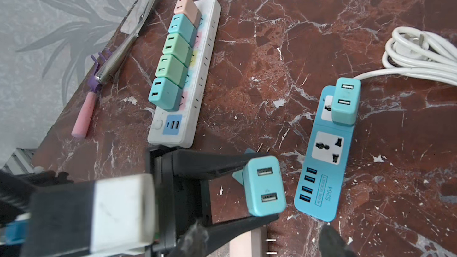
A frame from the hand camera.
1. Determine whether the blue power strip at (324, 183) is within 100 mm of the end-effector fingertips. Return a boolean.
false
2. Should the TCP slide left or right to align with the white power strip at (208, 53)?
I'm going with left.
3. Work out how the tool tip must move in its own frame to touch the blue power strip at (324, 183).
The TCP reaches the blue power strip at (324, 183) after a tool-frame translation of 77 mm right, 98 mm down and 132 mm forward.
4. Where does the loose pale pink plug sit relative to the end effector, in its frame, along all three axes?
You'd move 16 mm left, 172 mm down and 101 mm forward.
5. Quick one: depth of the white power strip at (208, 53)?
Maybe 425 mm.
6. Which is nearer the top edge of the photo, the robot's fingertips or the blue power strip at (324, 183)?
The blue power strip at (324, 183) is nearer the top of the photo than the robot's fingertips.
